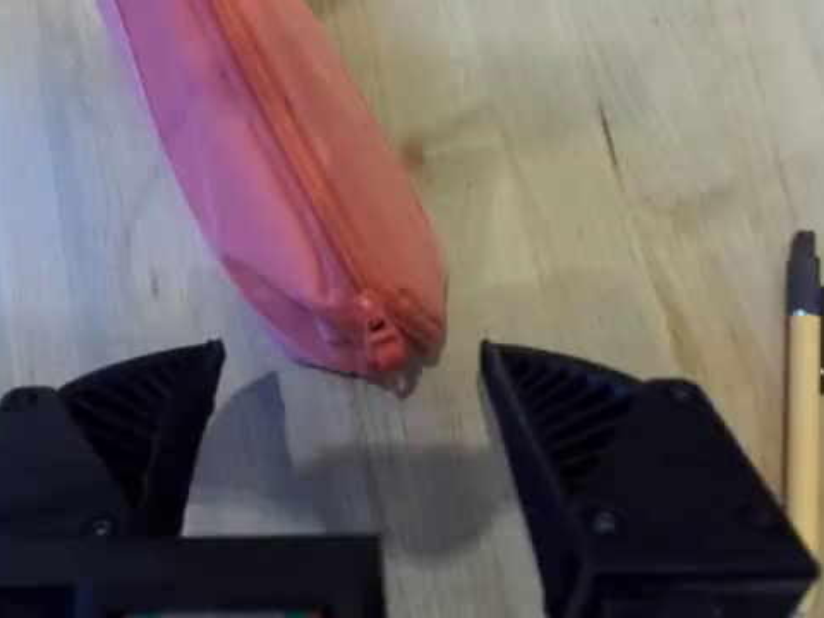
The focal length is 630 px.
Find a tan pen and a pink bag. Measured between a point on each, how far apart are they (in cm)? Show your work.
Tan pen: pixel (807, 294), depth ~ 25.2 cm
Pink bag: pixel (308, 212), depth ~ 19.8 cm
Difference across the image ~ 19.9 cm
Depth difference = 25.2 - 19.8 = 5.4 cm
Distance = sqrt(difference across the image**2 + depth difference**2) = sqrt(19.9**2 + 5.4**2) = 20.6 cm
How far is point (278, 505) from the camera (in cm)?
26.6
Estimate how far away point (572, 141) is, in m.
0.276
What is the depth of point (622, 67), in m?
0.278
